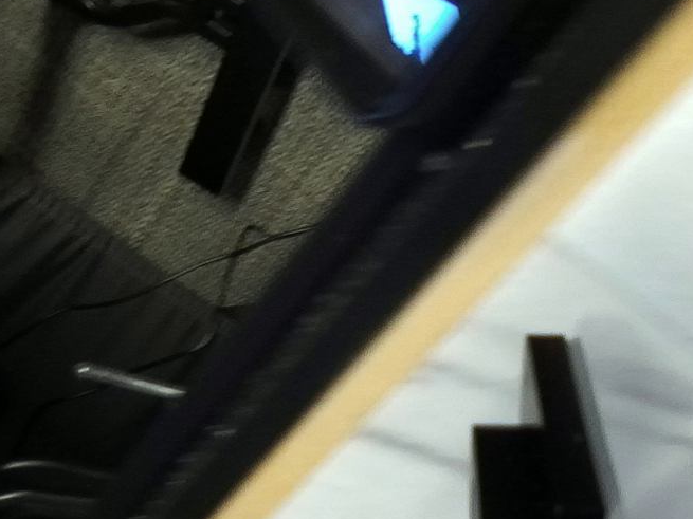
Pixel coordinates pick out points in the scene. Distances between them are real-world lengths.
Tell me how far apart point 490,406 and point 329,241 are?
4.1 cm

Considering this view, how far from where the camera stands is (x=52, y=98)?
3.960ft

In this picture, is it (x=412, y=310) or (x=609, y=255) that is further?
(x=412, y=310)

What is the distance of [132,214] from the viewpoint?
1.25m

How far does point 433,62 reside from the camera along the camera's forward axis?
15.2 centimetres

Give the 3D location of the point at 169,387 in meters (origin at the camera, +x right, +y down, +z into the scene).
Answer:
(-0.087, 0.064, 0.562)

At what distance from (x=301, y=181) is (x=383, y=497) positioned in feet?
3.16

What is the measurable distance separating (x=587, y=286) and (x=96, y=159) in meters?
1.10

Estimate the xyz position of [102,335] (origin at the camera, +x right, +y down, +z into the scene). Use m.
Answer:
(-0.134, 0.043, 0.631)

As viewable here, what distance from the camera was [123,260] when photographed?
4.114 feet

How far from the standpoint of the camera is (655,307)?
17.4 centimetres

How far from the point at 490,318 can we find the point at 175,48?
3.244ft

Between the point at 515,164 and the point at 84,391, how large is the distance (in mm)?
429

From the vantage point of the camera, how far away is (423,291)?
0.636ft

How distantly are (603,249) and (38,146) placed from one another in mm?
1138

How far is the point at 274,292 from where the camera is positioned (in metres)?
0.21

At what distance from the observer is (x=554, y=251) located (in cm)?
17.5

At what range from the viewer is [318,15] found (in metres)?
0.16

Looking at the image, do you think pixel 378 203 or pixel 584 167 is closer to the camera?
pixel 584 167

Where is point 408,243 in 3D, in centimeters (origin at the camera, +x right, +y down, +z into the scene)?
(1.1, -0.3, 19.2)
